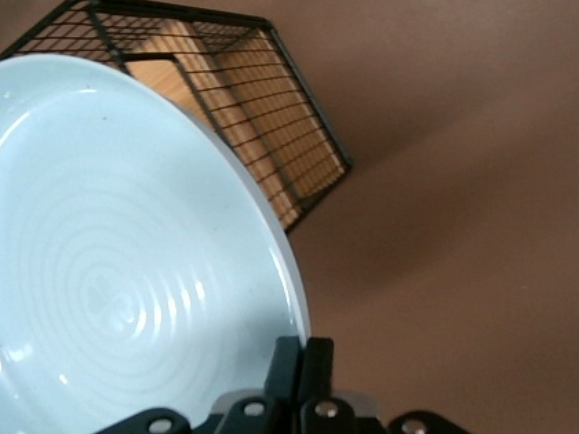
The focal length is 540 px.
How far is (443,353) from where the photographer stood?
1.722 ft

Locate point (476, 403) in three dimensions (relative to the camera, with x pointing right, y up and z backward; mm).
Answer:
(187, -185, -529)

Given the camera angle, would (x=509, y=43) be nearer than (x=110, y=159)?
No

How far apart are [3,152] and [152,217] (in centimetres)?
6.4

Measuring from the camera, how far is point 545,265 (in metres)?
0.47

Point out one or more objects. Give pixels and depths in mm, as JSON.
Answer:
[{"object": "plate", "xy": [93, 259], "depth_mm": 214}]

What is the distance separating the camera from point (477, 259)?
1.590ft

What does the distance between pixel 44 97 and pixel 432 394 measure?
47.5 cm

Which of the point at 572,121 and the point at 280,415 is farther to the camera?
the point at 572,121

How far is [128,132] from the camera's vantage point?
18.4 cm

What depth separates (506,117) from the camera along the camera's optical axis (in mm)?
438

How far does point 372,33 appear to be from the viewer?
1.492 ft

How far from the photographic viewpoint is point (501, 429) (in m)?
0.53

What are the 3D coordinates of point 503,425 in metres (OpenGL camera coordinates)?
(0.214, -0.207, -0.526)

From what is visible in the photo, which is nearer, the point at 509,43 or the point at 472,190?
the point at 509,43

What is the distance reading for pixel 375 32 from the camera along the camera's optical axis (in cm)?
45.3

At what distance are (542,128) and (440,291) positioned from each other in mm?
179

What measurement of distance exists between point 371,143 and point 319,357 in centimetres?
36.0
